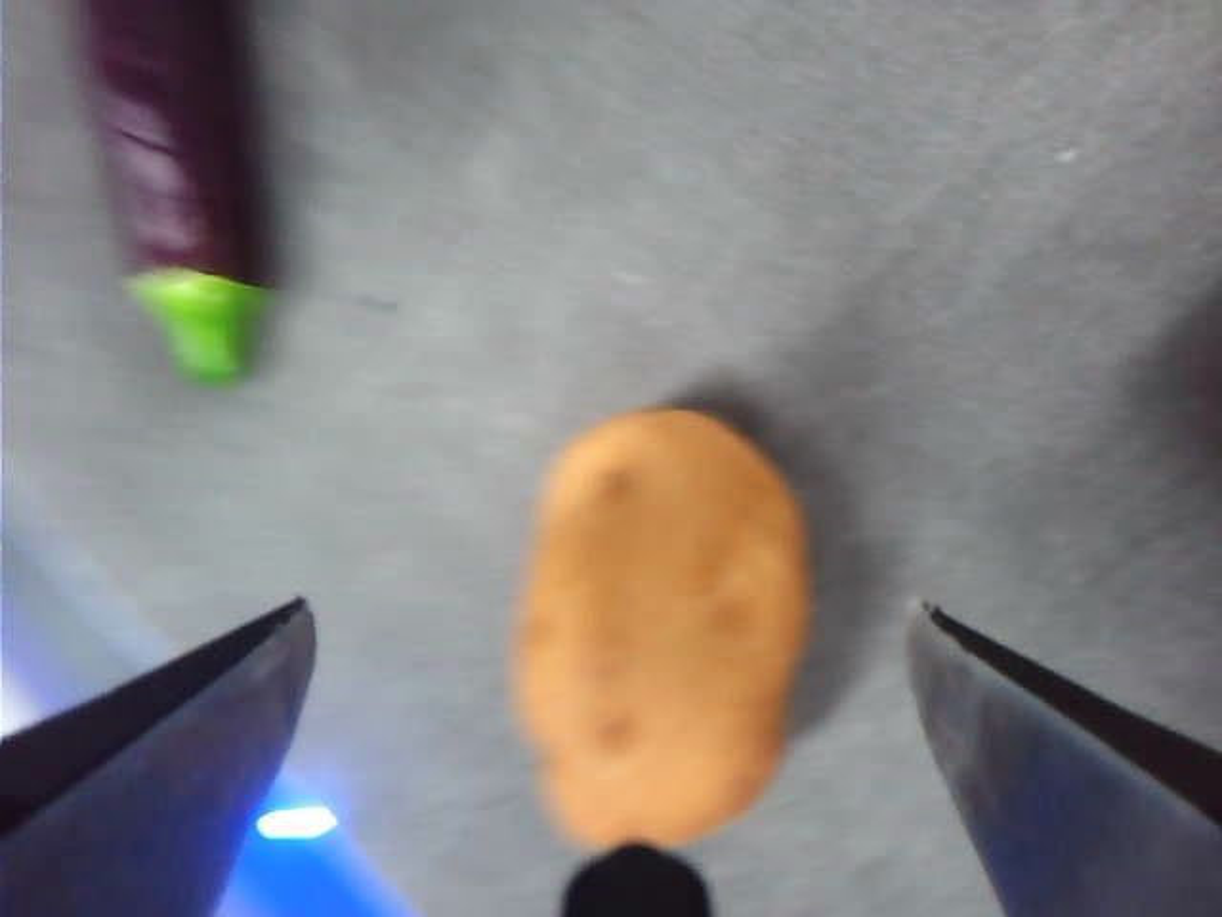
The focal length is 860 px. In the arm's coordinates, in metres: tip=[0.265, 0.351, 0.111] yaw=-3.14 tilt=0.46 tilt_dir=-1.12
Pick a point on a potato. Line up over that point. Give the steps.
Potato: at (663, 619)
Spot straight below the gripper: (678, 618)
Offset right in the picture ≈ -0.003 m
Offset up in the picture ≈ 0.000 m
Picture right, in the arm's axes = (cos(yaw), sin(yaw)) = (cos(-3.14), sin(-3.14)) = (-1.000, -0.002)
Picture up, in the arm's axes = (-sin(yaw), cos(yaw)) = (0.002, -1.000)
Move = offset right × picture right + offset up × picture up = -0.003 × (-1.000, -0.002) + 0.000 × (0.002, -1.000) = (0.003, 0.000) m
New position = tip + move = (0.265, 0.351) + (0.003, 0.000) = (0.268, 0.351) m
Length of the move = √(0.003² + 0.000²) = 0.003 m
Already lined up (within 0.02 m)? 0.003 < 0.02, so yes
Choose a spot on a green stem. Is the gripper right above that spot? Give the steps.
Green stem: at (207, 321)
Spot straight below the gripper: (678, 618)
Offset right in the picture ≈ -0.135 m
Offset up in the picture ≈ 0.069 m
Picture right, in the arm's axes = (cos(yaw), sin(yaw)) = (cos(-3.14), sin(-3.14)) = (-1.000, -0.002)
Picture up, in the arm's axes = (-sin(yaw), cos(yaw)) = (0.002, -1.000)
Move = offset right × picture right + offset up × picture up = -0.135 × (-1.000, -0.002) + 0.069 × (0.002, -1.000) = (0.135, -0.069) m
New position = tip + move = (0.265, 0.351) + (0.135, -0.069) = (0.400, 0.282) m
Length of the move = √(0.135² + (-0.069)²) = 0.152 m
Lined up (within 0.02 m)? 0.152 ≥ 0.02, so no
